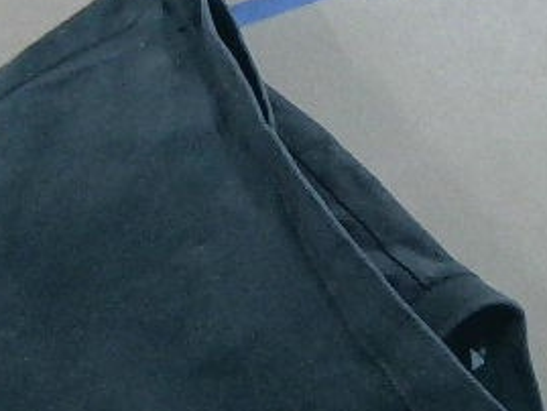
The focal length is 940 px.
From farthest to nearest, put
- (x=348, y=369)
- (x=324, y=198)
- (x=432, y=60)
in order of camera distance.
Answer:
(x=432, y=60) > (x=324, y=198) > (x=348, y=369)

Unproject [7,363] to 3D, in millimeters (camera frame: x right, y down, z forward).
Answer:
(-89, 53, 323)

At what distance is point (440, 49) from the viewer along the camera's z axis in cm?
33.8

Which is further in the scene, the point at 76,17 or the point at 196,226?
the point at 76,17

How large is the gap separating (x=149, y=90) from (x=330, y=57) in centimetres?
6.7

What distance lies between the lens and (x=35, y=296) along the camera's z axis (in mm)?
330

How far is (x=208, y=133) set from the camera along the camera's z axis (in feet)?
1.06

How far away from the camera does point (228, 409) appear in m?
0.30

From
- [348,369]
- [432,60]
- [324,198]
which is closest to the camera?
[348,369]

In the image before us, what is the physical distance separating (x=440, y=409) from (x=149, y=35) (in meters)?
0.16

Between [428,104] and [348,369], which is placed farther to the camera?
[428,104]

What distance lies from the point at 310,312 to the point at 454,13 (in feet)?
0.41

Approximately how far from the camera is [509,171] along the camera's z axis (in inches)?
12.60

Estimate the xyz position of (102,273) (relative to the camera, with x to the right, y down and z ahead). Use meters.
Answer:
(-0.058, 0.023, 0.327)

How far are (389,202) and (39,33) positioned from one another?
14.9 cm

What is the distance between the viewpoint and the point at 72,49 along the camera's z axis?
13.54 inches

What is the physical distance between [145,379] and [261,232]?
6.1cm

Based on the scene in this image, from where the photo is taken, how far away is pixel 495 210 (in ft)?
1.04

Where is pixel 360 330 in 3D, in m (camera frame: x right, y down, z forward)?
(0.028, 0.040, 0.297)

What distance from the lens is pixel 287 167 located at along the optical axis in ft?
1.02

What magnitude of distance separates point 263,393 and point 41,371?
0.08 m

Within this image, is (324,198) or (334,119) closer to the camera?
(324,198)

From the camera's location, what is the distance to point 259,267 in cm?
31.4
